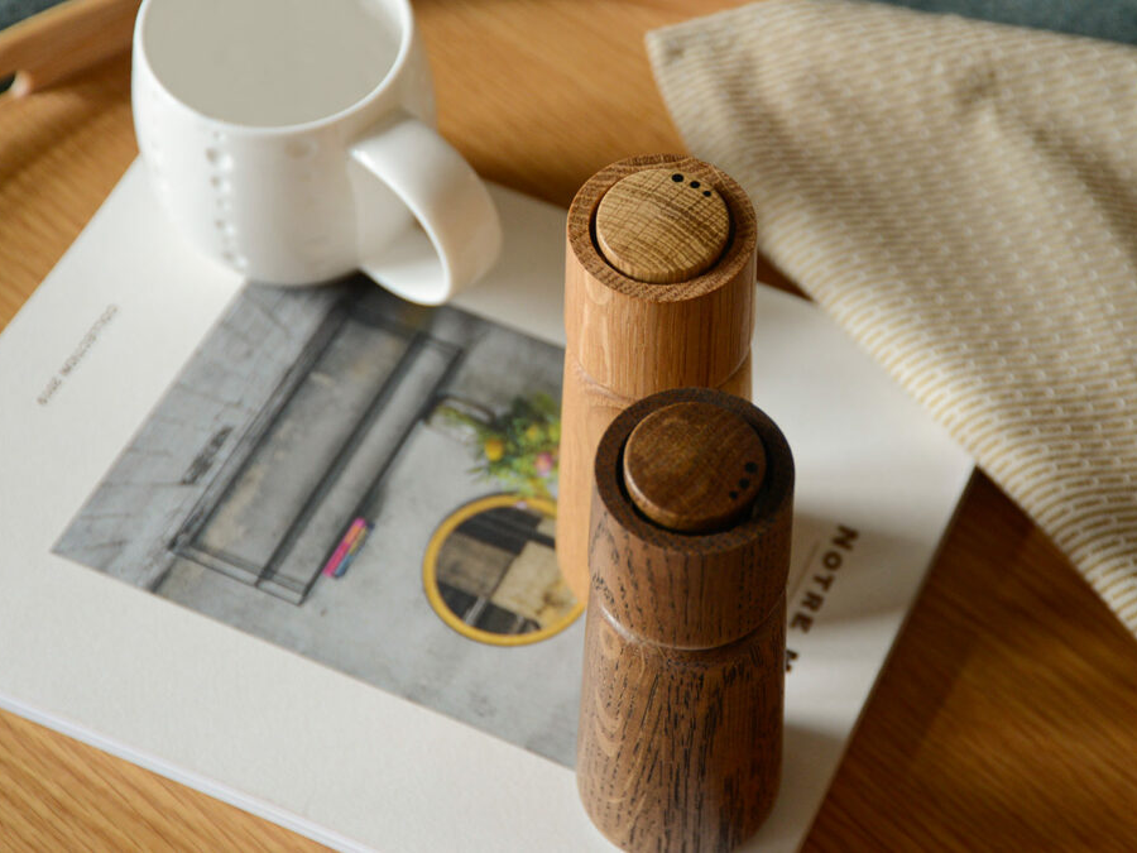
Please estimate how far the mug handle near x=433, y=210 lies from the surface at x=548, y=590. Report lengths in cm. Roughly is fine. Tell me briefly.

Estimated: 12 centimeters.

Is it more than 40 centimeters from the camera to the surface at x=379, y=38? Return a boolean.

True

How far is the surface at x=1054, y=444 from the surface at x=891, y=116? Report lengths in cm. Roughly is fine. Tell me briefly.

15 centimeters or so.

From the camera's point of view, is the mug handle near x=433, y=210 more than 100 centimeters away? Return a boolean.

False

What is the depth value of the surface at x=1054, y=444? Report lengths in cm. Roughly is fine. Tell me briefly.

The camera is 70 centimeters from the surface at x=1054, y=444.

Distance of the surface at x=548, y=590 from the lens? Report lengths in cm. Roughly is fine. Tell me briefly.

Looks like 68 centimeters.

Is the surface at x=891, y=116 less than 50 centimeters out from the lens? Return a boolean.

False

